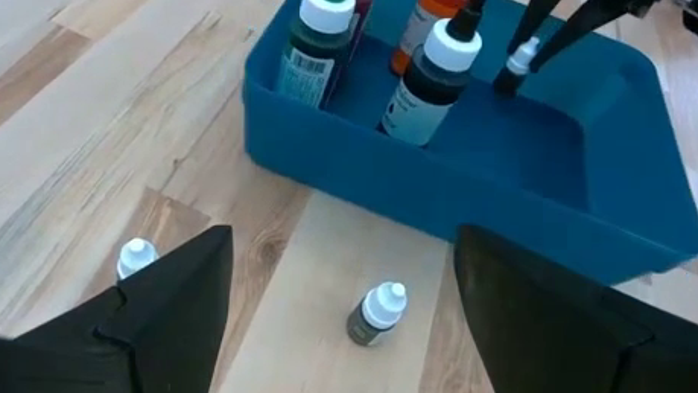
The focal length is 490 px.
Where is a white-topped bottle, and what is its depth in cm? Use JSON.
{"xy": [379, 311], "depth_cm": 22.7}
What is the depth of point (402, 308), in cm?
22.7
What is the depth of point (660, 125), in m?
0.32
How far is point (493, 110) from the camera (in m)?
0.39
